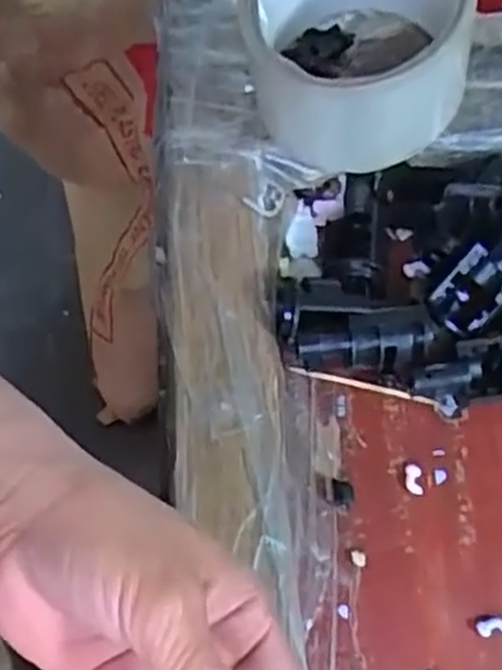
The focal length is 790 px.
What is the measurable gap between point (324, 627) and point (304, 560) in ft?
0.086

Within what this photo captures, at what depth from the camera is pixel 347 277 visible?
0.323m

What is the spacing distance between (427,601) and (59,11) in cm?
56.9

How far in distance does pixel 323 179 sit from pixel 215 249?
63mm

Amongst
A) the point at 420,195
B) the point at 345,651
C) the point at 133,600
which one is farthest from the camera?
the point at 420,195

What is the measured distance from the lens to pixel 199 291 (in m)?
0.324

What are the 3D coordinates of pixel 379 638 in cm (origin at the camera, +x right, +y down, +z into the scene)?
(4.8, 11.5, 28.5)

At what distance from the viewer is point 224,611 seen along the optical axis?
0.727 ft

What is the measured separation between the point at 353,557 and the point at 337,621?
25mm

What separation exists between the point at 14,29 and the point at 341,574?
20.79 inches

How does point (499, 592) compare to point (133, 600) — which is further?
point (499, 592)

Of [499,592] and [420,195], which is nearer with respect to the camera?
[499,592]

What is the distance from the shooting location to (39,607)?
0.706 ft

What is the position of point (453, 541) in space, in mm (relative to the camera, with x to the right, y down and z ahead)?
(79, 82, 303)

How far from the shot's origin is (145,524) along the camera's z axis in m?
0.214

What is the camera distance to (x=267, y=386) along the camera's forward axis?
307mm

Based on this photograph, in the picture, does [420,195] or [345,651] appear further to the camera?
[420,195]

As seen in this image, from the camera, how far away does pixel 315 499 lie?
306 mm

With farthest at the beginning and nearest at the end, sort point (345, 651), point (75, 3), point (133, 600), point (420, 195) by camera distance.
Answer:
point (75, 3) → point (420, 195) → point (345, 651) → point (133, 600)

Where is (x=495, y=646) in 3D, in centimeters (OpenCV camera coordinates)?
(9.2, 11.8, 28.6)

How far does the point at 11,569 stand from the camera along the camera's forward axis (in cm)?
21.3

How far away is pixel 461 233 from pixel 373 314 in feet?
0.172

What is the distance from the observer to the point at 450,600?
29.3cm
